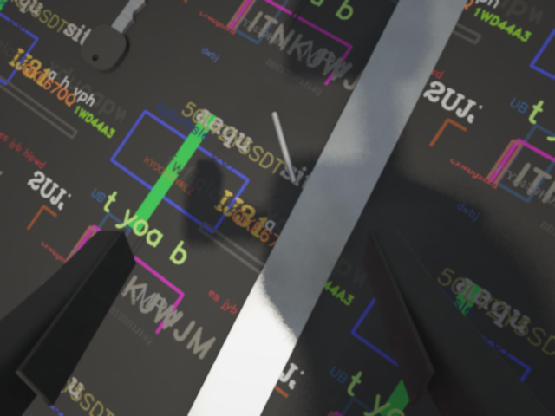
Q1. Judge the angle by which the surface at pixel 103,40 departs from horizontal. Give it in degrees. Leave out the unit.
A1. 0

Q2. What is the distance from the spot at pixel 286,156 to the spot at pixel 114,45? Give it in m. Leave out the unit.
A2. 0.115

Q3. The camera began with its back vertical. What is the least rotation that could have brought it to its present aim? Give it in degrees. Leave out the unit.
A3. 82

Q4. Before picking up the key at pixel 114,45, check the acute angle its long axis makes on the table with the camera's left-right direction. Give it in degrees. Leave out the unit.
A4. 54

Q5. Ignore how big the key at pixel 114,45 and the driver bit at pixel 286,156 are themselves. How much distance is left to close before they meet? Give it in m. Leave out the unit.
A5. 0.090

